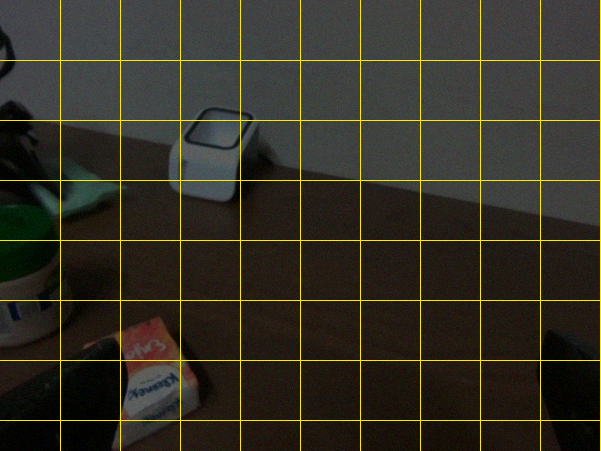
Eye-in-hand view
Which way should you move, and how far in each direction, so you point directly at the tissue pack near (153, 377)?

left 10.5 cm, down 11.4 cm

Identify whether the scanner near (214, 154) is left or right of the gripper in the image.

left

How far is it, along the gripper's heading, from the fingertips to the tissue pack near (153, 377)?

~11.0 cm

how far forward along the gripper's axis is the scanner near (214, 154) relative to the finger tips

~40.5 cm

